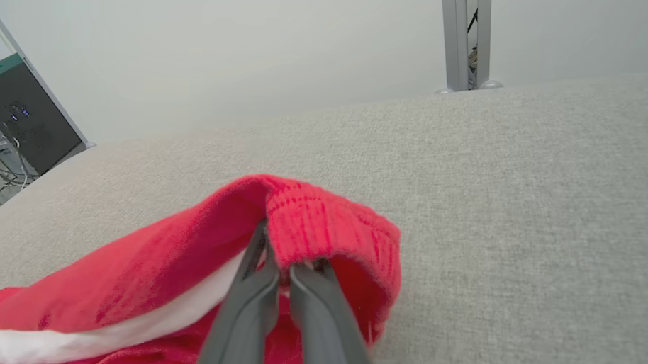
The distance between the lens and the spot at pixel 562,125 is 26 centimeters.
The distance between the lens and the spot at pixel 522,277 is 17 centimeters.
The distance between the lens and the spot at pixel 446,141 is 27 centimeters.
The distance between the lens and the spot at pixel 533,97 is 30 centimeters.
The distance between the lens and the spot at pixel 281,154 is 33 centimeters.
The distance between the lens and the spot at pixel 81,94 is 74 centimeters.
